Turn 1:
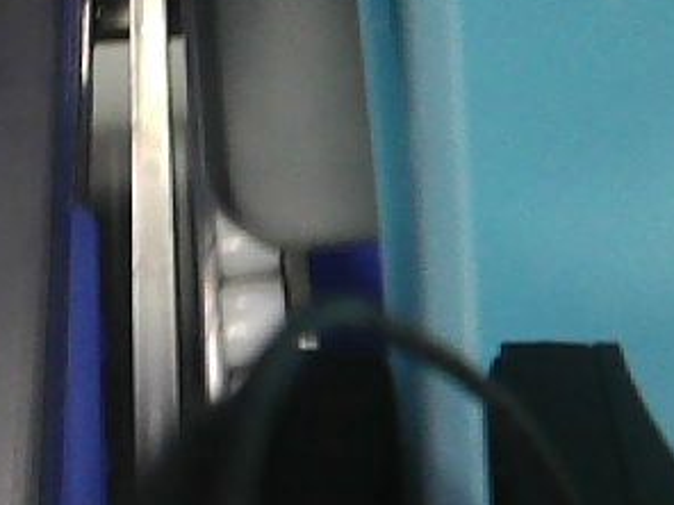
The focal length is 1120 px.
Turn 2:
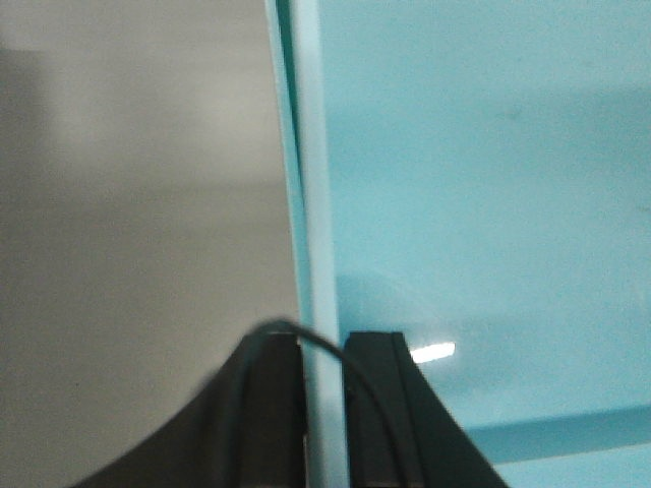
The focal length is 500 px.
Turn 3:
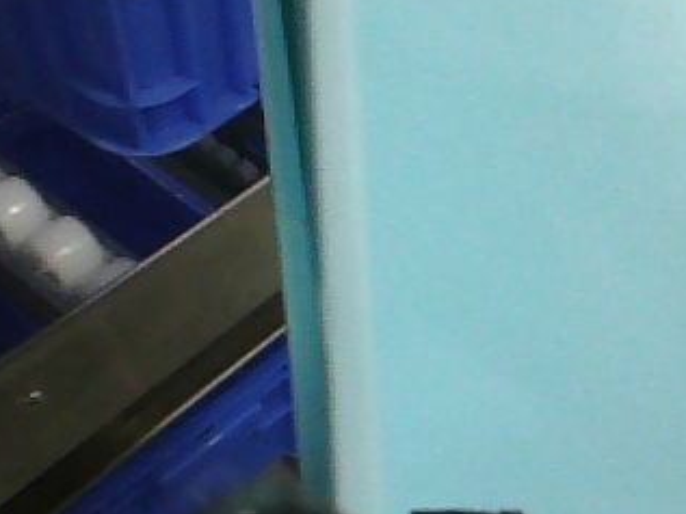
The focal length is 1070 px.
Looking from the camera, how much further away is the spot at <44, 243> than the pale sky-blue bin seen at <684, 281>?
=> 319 millimeters
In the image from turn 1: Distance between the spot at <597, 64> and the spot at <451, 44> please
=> 73 millimeters
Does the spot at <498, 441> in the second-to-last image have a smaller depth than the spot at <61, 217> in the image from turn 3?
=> yes
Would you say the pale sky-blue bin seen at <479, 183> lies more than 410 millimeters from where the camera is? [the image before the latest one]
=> no
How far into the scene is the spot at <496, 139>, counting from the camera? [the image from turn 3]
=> 170 millimeters
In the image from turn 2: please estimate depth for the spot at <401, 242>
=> 181 millimeters
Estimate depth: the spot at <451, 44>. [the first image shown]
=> 133 millimeters
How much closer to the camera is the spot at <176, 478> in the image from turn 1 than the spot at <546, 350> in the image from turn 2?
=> 101 millimeters
